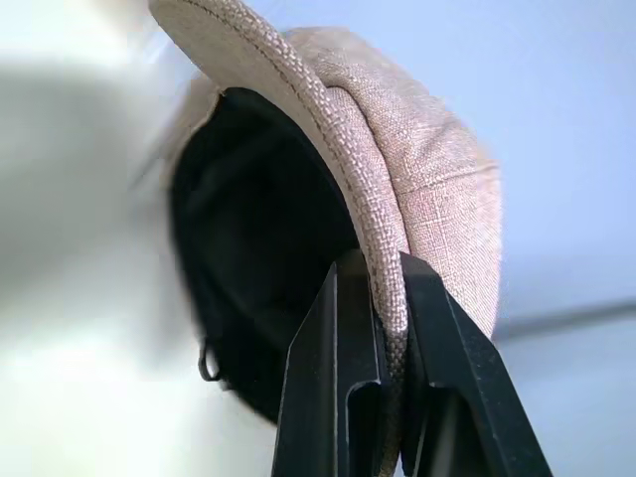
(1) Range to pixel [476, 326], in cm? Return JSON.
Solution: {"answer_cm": 6.6}
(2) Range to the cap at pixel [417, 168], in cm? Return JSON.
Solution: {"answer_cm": 10.1}
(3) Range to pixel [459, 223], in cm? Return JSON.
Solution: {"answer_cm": 11.1}
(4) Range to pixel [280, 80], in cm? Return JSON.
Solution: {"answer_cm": 7.9}
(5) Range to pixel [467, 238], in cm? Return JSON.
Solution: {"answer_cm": 11.3}
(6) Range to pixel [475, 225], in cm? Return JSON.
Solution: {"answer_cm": 11.5}
